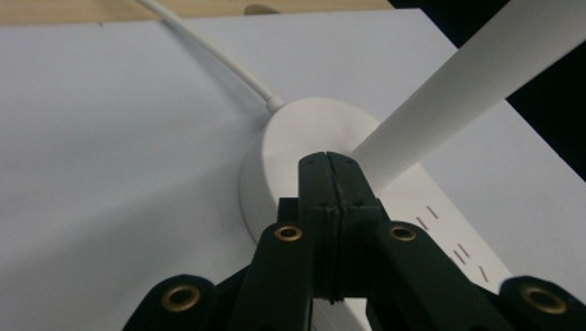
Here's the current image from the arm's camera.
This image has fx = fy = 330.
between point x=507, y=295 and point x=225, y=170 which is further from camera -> point x=225, y=170
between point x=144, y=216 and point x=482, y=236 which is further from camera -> point x=482, y=236
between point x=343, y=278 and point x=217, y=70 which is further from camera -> point x=217, y=70
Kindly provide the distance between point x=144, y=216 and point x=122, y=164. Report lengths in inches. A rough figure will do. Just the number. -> 1
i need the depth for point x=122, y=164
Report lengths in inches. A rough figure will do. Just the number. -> 6
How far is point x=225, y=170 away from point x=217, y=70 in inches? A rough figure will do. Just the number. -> 3
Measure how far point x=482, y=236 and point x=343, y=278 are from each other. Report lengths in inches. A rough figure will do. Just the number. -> 8
